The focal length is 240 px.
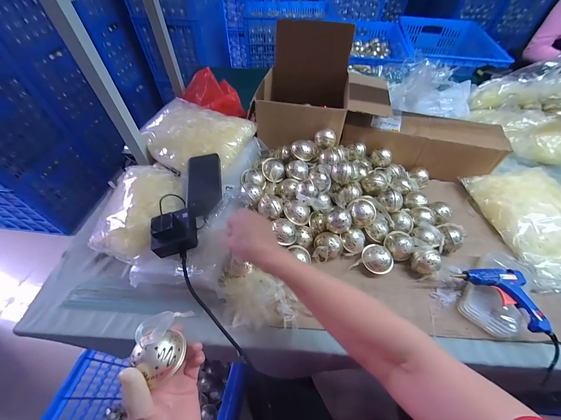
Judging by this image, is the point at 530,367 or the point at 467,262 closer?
the point at 530,367

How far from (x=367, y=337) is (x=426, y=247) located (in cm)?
29.3

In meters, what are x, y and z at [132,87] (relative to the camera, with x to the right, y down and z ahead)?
(-1.232, -1.019, 1.972)

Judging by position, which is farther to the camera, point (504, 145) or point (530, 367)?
point (504, 145)

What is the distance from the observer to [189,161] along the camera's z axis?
1.807 feet

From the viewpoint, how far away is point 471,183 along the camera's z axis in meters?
0.626

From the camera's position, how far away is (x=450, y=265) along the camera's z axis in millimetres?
524

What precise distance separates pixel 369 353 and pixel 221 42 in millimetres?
2643

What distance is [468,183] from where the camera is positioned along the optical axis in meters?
0.633

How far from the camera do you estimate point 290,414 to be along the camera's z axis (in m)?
0.447

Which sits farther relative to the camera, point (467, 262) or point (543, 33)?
point (543, 33)

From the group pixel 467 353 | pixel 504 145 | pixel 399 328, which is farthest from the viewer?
pixel 504 145

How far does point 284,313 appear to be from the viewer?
1.448ft

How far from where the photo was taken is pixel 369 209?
50.6cm

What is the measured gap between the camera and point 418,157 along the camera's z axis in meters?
0.648

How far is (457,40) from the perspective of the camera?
1.622 m

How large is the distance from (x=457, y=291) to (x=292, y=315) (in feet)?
1.108

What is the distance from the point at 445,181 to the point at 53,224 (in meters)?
2.027

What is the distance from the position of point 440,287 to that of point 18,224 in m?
2.244

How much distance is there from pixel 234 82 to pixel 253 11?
637 mm

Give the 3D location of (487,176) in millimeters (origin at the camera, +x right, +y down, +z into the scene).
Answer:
(543, -88, 622)

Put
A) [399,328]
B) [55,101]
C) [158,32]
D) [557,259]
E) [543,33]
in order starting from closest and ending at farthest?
1. [399,328]
2. [557,259]
3. [158,32]
4. [543,33]
5. [55,101]

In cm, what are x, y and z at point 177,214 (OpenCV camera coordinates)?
(-19.5, 0.9, 44.9)
